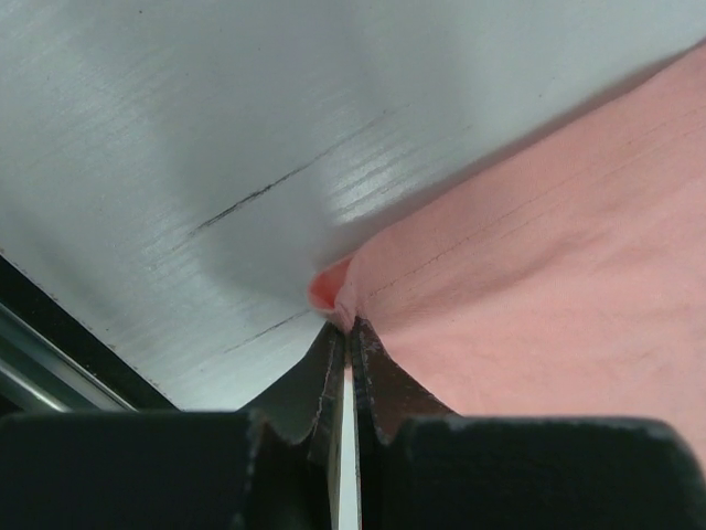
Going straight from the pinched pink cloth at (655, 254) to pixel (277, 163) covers 12.7 centimetres.
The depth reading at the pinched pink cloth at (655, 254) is 15.9 centimetres.
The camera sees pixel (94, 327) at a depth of 14.5 centimetres.
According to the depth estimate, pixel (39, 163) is 11.7 centimetres from the camera.
